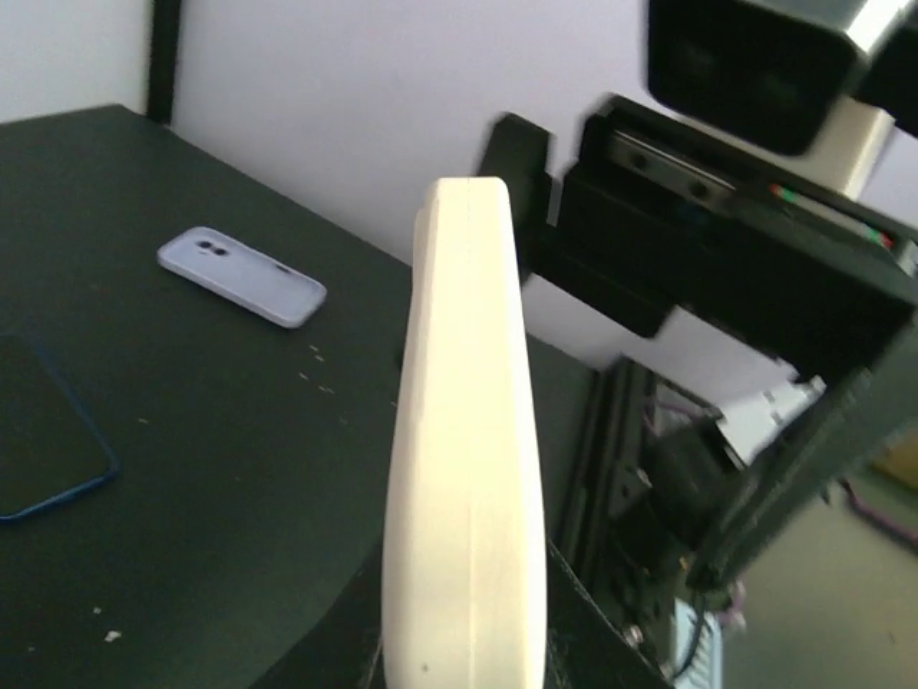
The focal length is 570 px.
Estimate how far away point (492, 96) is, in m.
0.650
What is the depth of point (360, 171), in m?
0.743
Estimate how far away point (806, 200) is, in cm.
15.0
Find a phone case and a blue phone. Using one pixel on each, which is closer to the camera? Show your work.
Phone case: at (202, 254), depth ≈ 57.1 cm
Blue phone: at (55, 458), depth ≈ 36.6 cm
Comparison: 36.6 < 57.1
Answer: blue phone
